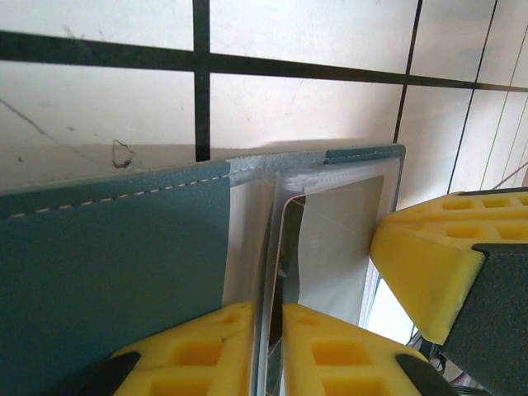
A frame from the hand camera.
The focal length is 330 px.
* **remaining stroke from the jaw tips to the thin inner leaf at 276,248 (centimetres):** 0.5
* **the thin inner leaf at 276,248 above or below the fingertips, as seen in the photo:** above
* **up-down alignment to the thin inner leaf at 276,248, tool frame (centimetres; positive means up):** 2.1
